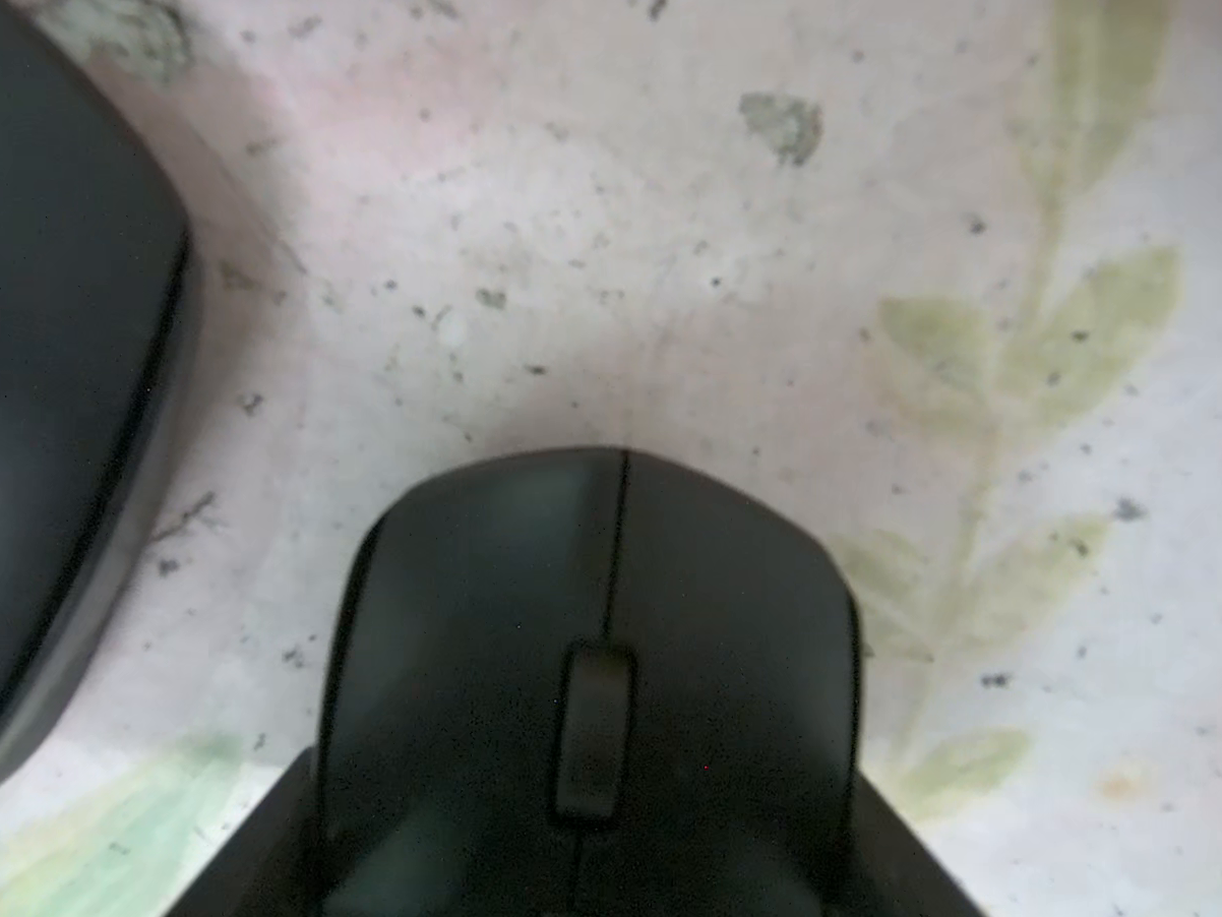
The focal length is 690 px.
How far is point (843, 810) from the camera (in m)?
0.07
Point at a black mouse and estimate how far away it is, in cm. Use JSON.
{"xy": [590, 743], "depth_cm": 6.5}
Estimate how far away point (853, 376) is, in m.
0.08
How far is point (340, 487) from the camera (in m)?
0.09
